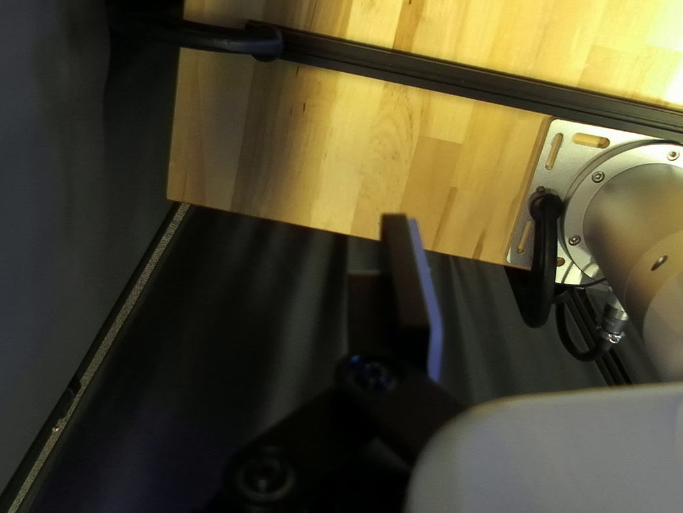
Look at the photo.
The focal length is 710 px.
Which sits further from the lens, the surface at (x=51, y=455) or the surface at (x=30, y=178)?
surface at (x=51, y=455)
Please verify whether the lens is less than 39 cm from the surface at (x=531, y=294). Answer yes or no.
No
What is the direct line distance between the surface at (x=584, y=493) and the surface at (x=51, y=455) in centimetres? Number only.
72.9
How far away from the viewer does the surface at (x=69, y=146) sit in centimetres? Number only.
61.2
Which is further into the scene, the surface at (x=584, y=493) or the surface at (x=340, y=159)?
surface at (x=340, y=159)
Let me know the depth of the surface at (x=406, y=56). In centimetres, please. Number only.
51.5
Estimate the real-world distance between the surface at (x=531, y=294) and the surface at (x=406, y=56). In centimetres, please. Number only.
21.3
